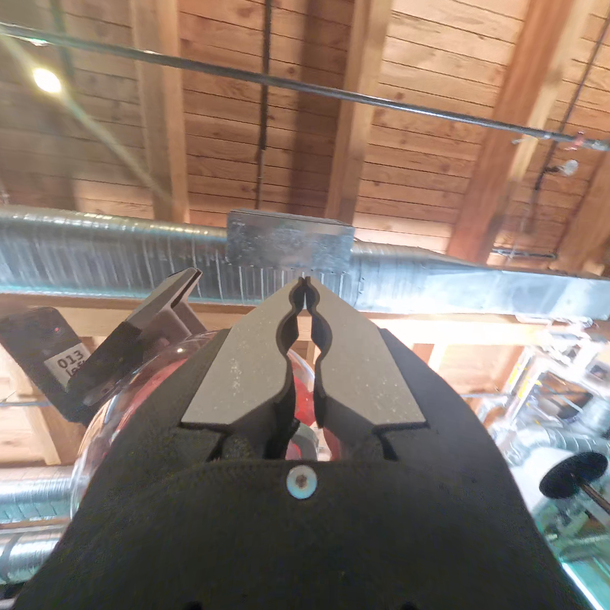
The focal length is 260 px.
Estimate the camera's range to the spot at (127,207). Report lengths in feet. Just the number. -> 6.5
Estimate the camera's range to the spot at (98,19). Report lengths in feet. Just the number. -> 5.1
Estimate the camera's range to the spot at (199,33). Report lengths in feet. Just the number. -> 5.4
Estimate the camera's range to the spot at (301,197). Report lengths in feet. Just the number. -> 7.0
